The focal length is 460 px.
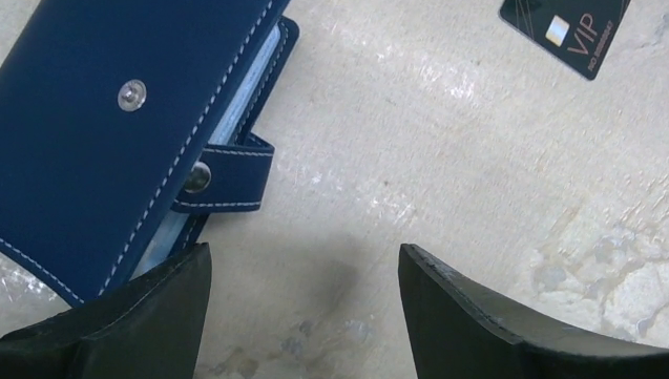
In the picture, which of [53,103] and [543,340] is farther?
[53,103]

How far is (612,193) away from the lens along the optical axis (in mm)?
206

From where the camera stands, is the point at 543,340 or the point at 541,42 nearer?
the point at 543,340

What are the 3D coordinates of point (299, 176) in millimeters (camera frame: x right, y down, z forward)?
(-13, -5, 168)

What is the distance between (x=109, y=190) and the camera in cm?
11.0

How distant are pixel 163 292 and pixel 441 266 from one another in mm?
71

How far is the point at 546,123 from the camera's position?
19.7 centimetres

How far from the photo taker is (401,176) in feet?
0.59

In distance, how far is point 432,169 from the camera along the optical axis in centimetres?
18.2

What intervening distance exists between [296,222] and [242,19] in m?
0.08

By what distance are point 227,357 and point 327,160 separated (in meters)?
0.08

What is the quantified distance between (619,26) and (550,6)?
37mm

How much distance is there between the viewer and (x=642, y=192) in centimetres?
21.1

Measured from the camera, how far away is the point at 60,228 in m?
0.11

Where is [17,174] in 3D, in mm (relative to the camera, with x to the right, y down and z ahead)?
(-83, -4, 114)

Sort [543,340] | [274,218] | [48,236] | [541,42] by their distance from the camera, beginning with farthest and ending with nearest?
[541,42], [274,218], [48,236], [543,340]

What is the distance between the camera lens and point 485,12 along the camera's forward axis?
0.618 ft
